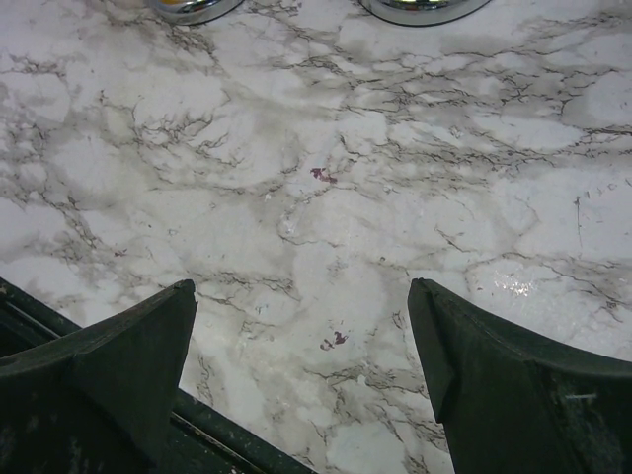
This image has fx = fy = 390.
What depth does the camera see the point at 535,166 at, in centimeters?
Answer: 28.2
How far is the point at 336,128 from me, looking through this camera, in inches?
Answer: 13.0
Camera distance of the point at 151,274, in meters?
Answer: 0.347
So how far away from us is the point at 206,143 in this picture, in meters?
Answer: 0.362
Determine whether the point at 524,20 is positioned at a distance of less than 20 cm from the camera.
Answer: no
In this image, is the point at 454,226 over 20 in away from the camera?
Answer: no
